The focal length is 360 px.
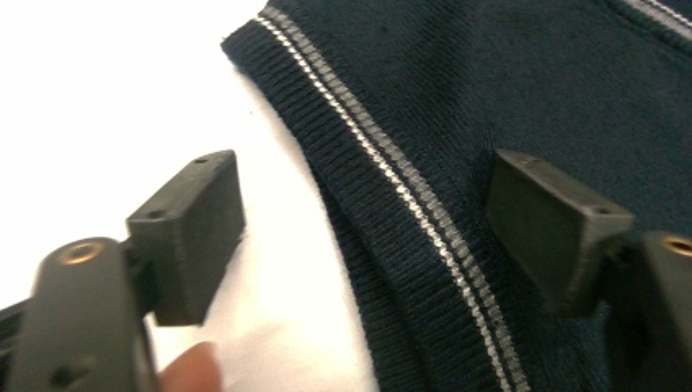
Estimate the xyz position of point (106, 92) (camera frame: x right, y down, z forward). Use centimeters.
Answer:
(-7.6, -3.3, 11.2)

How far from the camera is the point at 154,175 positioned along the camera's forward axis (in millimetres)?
105

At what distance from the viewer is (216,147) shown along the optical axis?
11.1 centimetres

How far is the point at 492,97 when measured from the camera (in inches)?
4.58

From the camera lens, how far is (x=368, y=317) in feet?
0.345

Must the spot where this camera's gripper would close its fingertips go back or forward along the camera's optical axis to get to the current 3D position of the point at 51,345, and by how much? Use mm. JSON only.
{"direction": "back", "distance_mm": 58}

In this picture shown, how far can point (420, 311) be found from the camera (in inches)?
4.03

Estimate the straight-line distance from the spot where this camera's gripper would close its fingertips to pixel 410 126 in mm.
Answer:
22

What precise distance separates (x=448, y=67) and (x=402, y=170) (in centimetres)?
4.2

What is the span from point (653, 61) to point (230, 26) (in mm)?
158

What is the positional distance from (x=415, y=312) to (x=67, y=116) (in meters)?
0.121

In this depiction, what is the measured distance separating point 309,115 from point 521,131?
6.8cm

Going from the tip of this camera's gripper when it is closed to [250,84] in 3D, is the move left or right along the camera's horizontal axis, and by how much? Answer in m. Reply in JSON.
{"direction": "left", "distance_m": 0.037}

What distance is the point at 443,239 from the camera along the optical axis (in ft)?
0.322

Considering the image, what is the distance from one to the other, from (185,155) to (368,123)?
0.057 meters

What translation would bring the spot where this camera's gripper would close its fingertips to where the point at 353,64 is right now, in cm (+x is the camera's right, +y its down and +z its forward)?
(-0.2, -3.7, 0.4)

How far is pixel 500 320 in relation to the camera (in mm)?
102

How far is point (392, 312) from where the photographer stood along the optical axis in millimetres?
105

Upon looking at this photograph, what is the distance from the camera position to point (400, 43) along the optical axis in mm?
119

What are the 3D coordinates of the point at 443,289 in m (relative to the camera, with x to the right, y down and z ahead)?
(0.028, 0.027, 0.102)

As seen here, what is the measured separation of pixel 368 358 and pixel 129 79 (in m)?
0.116

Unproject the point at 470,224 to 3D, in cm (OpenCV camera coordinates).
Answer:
(3.5, 0.8, 10.1)
